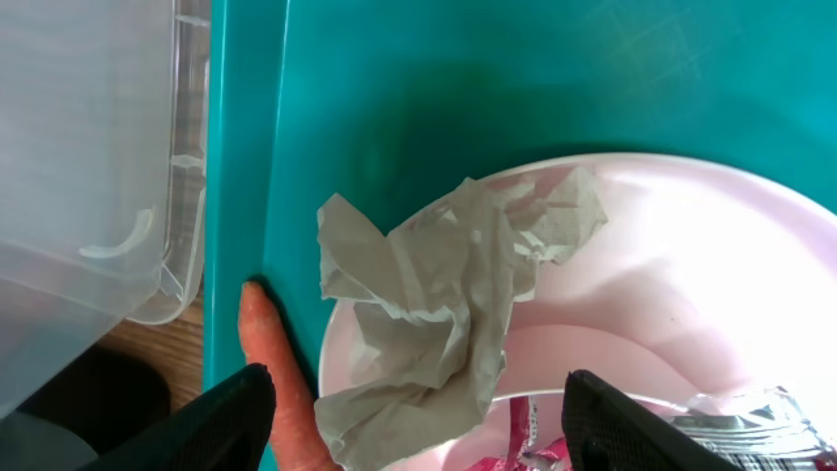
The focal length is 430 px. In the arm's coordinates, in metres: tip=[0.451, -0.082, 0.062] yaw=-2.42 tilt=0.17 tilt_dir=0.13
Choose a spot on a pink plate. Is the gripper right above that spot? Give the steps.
Pink plate: pixel (687, 308)
Where the gripper would land: (416, 380)
Offset right in the picture ≈ 0.079 m
Offset up in the picture ≈ -0.003 m
Picture right, in the arm's axes = (cos(yaw), sin(yaw)) = (cos(-2.42), sin(-2.42)) = (-0.751, -0.661)
Picture up, in the arm's axes = (-sin(yaw), cos(yaw)) = (0.661, -0.751)
Move = offset right · picture right + offset up · picture up = 0.079 · (-0.751, -0.661) + (-0.003) · (0.661, -0.751) = (-0.061, -0.050) m
Goal = tip + move = (0.451, -0.082) + (-0.061, -0.050) = (0.390, -0.132) m
Length of the move = √((-0.061)² + (-0.050)²) = 0.079 m
Lined up (within 0.02 m)? 0.079 ≥ 0.02, so no
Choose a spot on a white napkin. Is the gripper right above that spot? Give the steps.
White napkin: pixel (434, 279)
Where the gripper would land: (416, 380)
Offset right in the picture ≈ 0.003 m
Offset up in the picture ≈ 0.021 m
Picture right, in the arm's axes = (cos(yaw), sin(yaw)) = (cos(-2.42), sin(-2.42)) = (-0.751, -0.661)
Picture up, in the arm's axes = (-sin(yaw), cos(yaw)) = (0.661, -0.751)
Move = offset right · picture right + offset up · picture up = 0.003 · (-0.751, -0.661) + 0.021 · (0.661, -0.751) = (0.012, -0.018) m
Goal = tip + move = (0.451, -0.082) + (0.012, -0.018) = (0.463, -0.100) m
Length of the move = √(0.012² + (-0.018)²) = 0.022 m
Lined up (within 0.02 m)? 0.022 ≥ 0.02, so no
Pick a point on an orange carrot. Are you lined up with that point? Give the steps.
Orange carrot: pixel (301, 452)
Where the gripper would land: (416, 380)
Offset right in the picture ≈ -0.053 m
Offset up in the picture ≈ -0.077 m
Picture right, in the arm's axes = (cos(yaw), sin(yaw)) = (cos(-2.42), sin(-2.42)) = (-0.751, -0.661)
Picture up, in the arm's axes = (-sin(yaw), cos(yaw)) = (0.661, -0.751)
Move = offset right · picture right + offset up · picture up = -0.053 · (-0.751, -0.661) + (-0.077) · (0.661, -0.751) = (-0.011, 0.093) m
Goal = tip + move = (0.451, -0.082) + (-0.011, 0.093) = (0.440, 0.011) m
Length of the move = √((-0.011)² + 0.093²) = 0.094 m
Lined up (within 0.02 m)? 0.094 ≥ 0.02, so no
